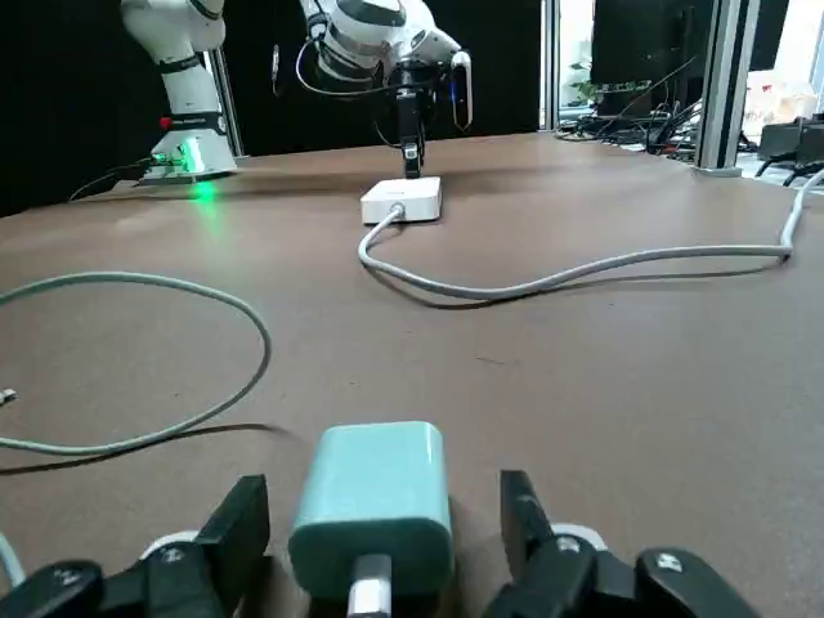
Input: how much distance between gripper fingers and the white power strip at 419,196
Use m. Just the number.
Output: 0.434
